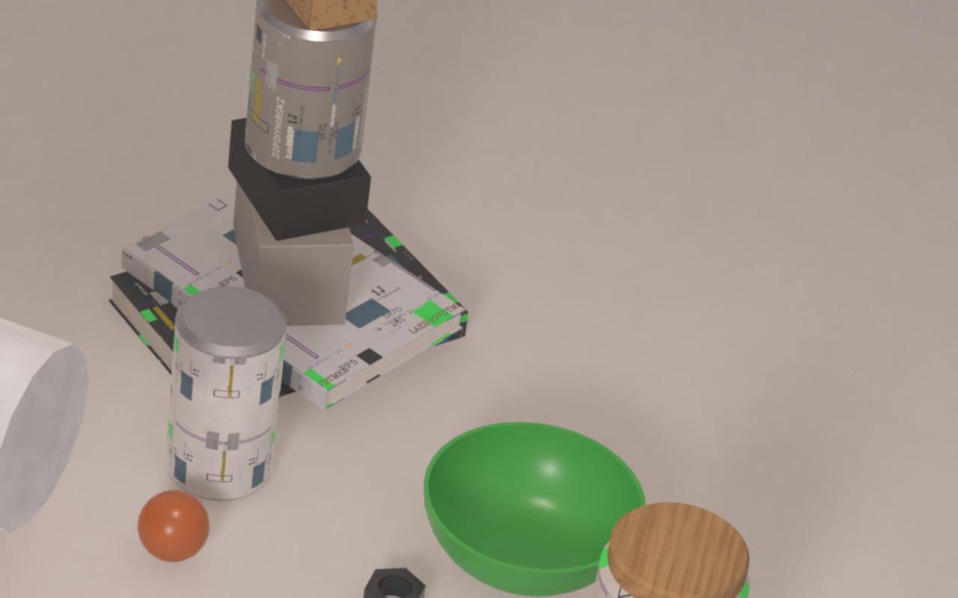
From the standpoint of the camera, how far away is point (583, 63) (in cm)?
223.1

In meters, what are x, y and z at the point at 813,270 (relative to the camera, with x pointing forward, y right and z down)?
(2.056, 0.234, -0.020)

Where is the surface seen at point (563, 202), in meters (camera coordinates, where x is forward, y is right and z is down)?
(2.085, 0.060, -0.068)

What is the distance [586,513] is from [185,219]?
1.159 ft

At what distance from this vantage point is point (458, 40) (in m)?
2.236

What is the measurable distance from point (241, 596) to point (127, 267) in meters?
0.292

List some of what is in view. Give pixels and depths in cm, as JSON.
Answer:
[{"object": "can", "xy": [307, 93], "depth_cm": 178.4}, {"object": "bowl", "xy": [528, 505], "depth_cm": 181.7}]

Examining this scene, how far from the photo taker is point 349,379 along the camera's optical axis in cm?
185.2

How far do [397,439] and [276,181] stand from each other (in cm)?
18.2

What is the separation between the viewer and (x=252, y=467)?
5.852ft

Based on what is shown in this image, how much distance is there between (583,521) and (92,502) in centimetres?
30.0

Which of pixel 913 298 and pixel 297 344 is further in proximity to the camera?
pixel 913 298

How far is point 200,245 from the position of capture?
6.348 ft

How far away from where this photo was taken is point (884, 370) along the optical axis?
197.7cm

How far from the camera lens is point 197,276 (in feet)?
6.263

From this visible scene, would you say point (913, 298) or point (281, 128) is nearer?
point (281, 128)

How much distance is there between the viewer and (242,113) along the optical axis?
6.972ft

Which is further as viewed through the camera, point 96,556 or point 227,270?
point 227,270
